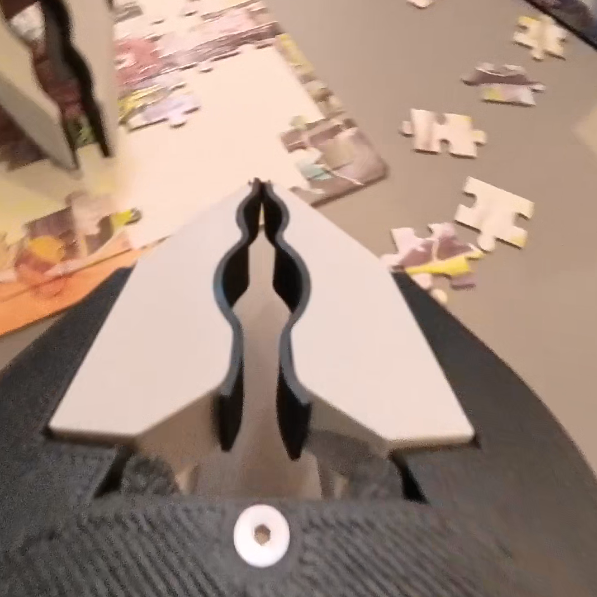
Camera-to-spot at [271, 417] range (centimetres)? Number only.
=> 18.8
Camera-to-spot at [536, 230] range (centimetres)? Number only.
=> 23.7
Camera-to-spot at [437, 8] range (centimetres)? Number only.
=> 29.6
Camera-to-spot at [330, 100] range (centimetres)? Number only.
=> 25.2
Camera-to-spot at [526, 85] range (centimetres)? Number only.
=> 27.6
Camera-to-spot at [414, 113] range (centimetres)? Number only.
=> 25.6
